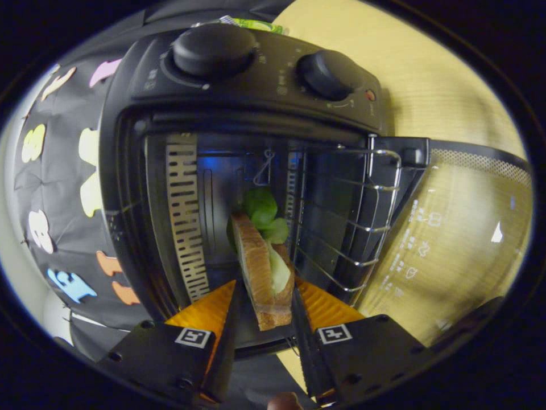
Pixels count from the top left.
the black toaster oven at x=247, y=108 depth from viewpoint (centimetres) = 8
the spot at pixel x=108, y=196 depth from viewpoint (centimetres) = 6
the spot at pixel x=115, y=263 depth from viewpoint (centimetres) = 49
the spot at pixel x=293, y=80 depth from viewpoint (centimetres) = 7
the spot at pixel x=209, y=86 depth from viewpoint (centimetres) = 6
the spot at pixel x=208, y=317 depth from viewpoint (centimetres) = 8
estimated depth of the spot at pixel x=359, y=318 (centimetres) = 7
